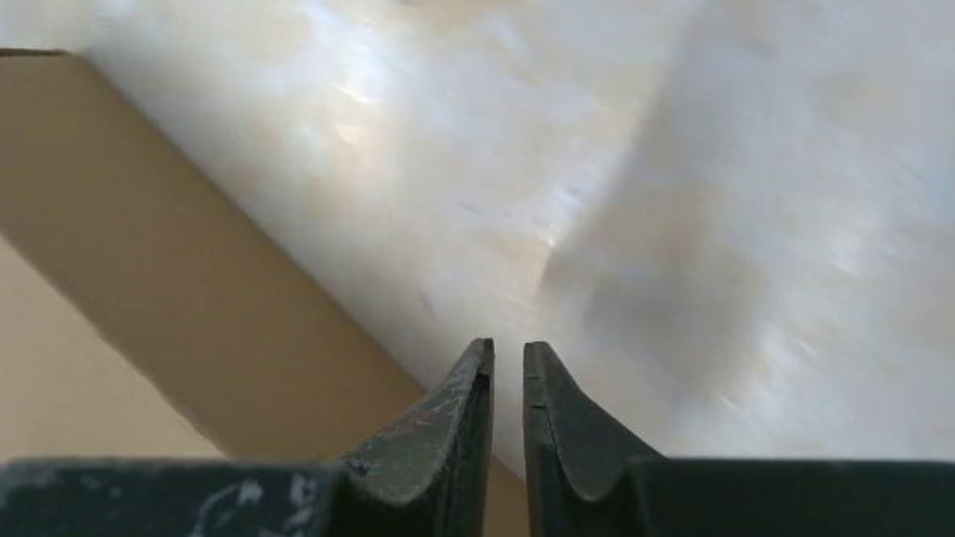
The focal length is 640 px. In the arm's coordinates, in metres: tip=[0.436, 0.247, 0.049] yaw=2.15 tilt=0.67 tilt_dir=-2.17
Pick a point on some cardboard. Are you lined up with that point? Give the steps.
Cardboard: at (164, 334)
Spot straight below the gripper: (533, 321)
Offset right in the image: about -0.076 m
Offset up in the image: about 0.006 m (measured parallel to the ground, though from here the point appears below the landing spot)
Image right, in the arm's axes = (cos(yaw), sin(yaw)) = (cos(2.15), sin(2.15)) = (-0.547, 0.837)
Image up, in the arm's axes = (-sin(yaw), cos(yaw)) = (-0.837, -0.547)
Move = offset right * image right + offset up * image up = -0.076 * (-0.547, 0.837) + 0.006 * (-0.837, -0.547) = (0.037, -0.067) m
New position = tip + move = (0.436, 0.247) + (0.037, -0.067) = (0.473, 0.180) m
Distance to move = sqrt(0.037^2 + (-0.067)^2) = 0.077 m
Lined up (within 0.02 m)? 0.077 >= 0.02, so no
